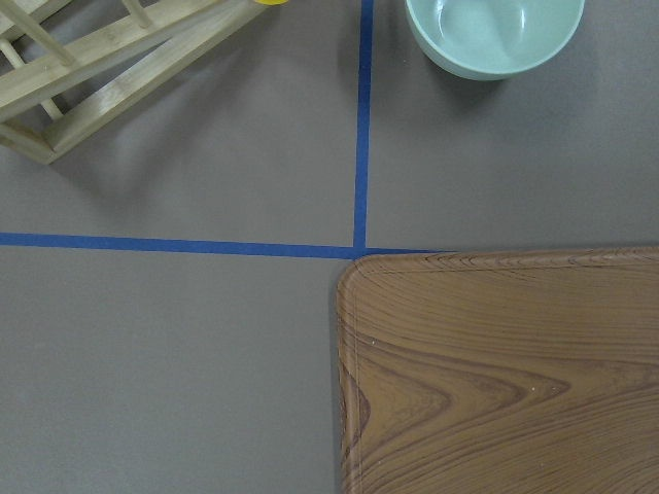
From the lens, the point at (x=254, y=389) is about 37.6 cm away.
The distance from the camera to the point at (x=483, y=65) is 38.9 cm.
The depth at the point at (x=372, y=201) is 38.9 cm.
The range from the camera to the point at (x=457, y=274) is 37.5 cm.
From the lens, the point at (x=210, y=162) is about 38.6 cm away.
